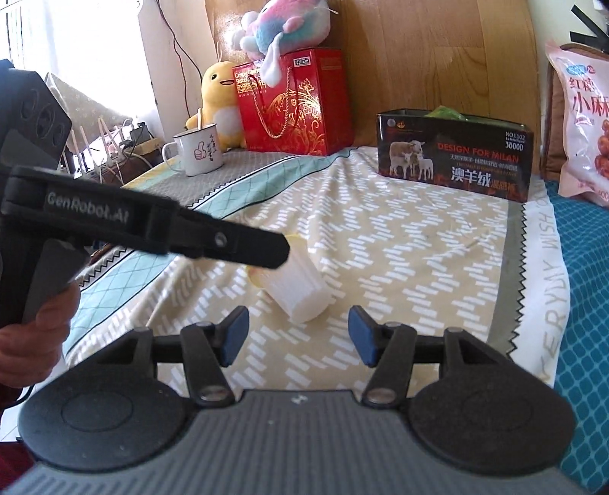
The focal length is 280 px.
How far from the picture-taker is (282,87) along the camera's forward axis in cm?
45.8

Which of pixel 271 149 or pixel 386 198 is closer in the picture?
pixel 386 198

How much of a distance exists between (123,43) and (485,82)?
0.971 m

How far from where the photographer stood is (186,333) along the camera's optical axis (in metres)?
0.085

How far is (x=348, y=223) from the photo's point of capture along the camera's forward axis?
265 mm

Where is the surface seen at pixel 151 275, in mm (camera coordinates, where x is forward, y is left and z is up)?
(249, 141, -30)

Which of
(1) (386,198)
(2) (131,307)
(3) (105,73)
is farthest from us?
(3) (105,73)

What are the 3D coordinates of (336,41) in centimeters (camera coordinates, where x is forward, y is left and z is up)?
(44.1, -7.7, 38.9)

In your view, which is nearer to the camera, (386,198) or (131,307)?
(131,307)

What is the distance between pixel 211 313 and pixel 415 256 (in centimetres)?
15.8

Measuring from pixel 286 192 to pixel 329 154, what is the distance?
18.2 centimetres

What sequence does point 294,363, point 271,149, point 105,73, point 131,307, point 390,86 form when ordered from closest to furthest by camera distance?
1. point 294,363
2. point 131,307
3. point 390,86
4. point 271,149
5. point 105,73

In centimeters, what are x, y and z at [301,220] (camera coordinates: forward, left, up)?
(28.4, -0.5, 2.4)

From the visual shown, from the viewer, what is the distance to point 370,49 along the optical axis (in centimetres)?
41.2

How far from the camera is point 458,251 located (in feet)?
0.642

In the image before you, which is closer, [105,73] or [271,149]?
[271,149]

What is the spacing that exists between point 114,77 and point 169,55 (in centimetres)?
19.8

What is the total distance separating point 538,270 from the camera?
0.514 ft

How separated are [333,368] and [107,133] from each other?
0.916 metres

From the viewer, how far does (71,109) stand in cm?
56.4

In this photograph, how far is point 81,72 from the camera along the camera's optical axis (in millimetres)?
574

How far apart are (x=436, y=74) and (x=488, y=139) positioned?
20.9cm

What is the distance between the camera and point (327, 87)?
1.419 ft
